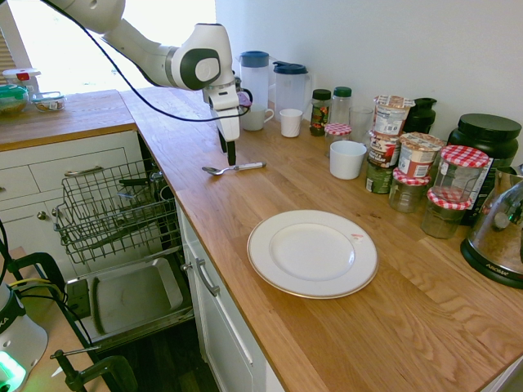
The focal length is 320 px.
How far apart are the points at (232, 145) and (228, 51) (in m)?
0.225
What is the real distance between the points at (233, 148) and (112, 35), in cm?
36.3
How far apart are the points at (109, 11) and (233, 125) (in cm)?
33.7
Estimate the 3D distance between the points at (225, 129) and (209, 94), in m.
0.092
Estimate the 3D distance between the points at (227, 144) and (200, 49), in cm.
23.8
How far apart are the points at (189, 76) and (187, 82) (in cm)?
1.5
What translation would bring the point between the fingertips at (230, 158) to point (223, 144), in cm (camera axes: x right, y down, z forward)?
-2.1, -4.3, 1.4
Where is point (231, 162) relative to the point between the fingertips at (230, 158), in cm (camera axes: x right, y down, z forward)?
0.9, 1.9, -4.5
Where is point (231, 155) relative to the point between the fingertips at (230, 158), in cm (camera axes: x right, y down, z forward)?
1.1, 0.1, -6.2
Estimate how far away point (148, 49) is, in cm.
69.9
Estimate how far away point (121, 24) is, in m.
0.623
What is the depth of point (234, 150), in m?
0.846
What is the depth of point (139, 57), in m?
0.689
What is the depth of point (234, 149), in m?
0.842
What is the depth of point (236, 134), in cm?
77.4
